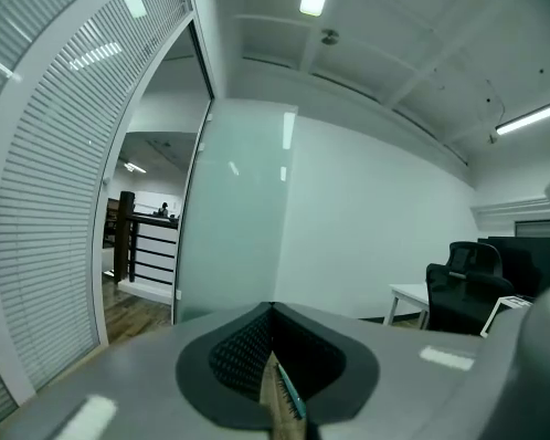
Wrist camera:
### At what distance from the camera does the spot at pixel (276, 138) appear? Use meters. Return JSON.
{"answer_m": 1.46}

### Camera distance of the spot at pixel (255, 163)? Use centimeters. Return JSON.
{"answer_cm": 144}

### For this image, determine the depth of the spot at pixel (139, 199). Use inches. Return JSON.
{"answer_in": 83}

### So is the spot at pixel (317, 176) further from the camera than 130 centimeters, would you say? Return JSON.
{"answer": true}

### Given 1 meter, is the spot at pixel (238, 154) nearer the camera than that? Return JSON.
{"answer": false}

